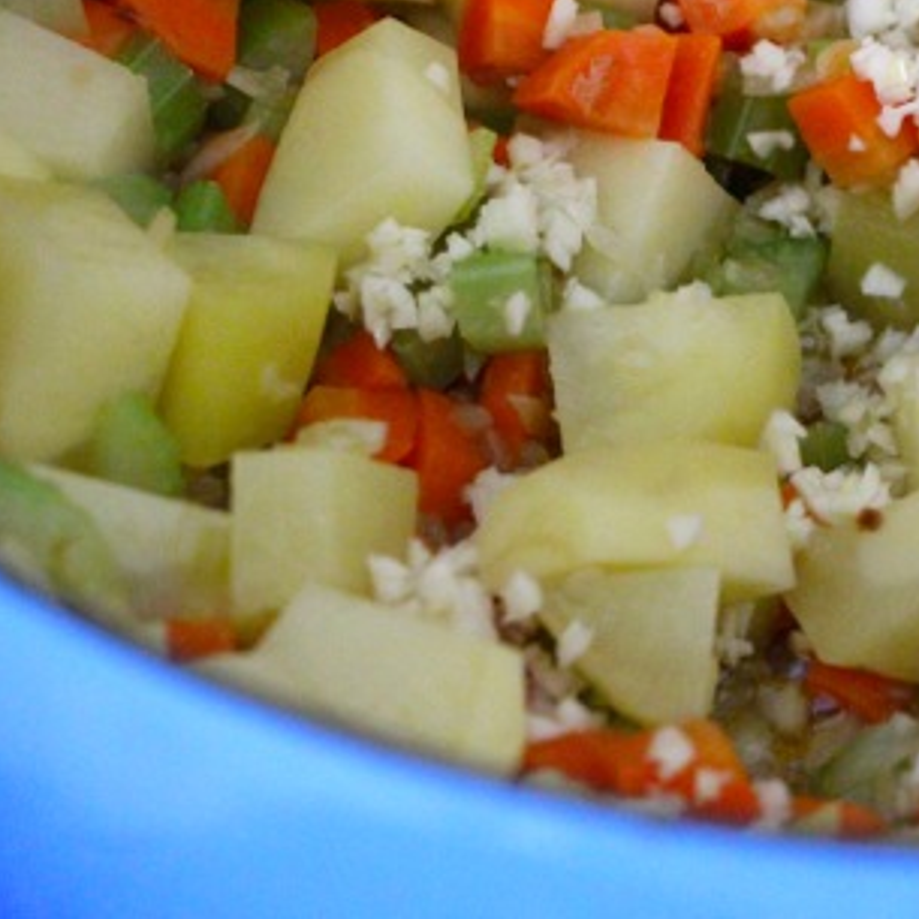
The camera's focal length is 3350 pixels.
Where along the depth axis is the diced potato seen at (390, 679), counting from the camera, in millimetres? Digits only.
283
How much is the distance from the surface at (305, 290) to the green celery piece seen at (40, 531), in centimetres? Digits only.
5.0
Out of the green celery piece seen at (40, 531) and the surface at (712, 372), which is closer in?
green celery piece seen at (40, 531)
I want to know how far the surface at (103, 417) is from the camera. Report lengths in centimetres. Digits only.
31.7
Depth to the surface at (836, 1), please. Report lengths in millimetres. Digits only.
394
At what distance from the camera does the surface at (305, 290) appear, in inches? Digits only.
13.2
